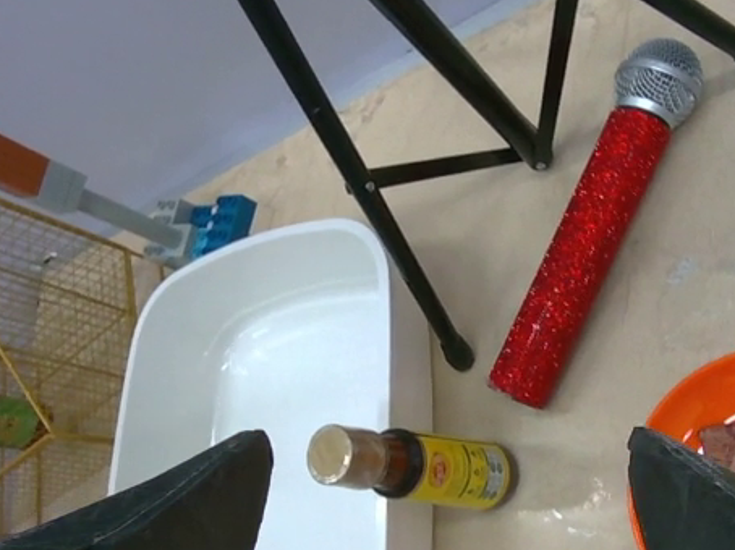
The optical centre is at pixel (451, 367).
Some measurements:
Q: where is the bottle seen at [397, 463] relative to the camera? answer as x, y, z in inches, using x right, y down, z forward.
A: (-1.0, 1.8, 12.1)
Q: I need the 3D location of the red glitter microphone in the camera's coordinate frame (x right, y down, z forward). What is it in inches?
A: (4.6, -6.5, 14.0)
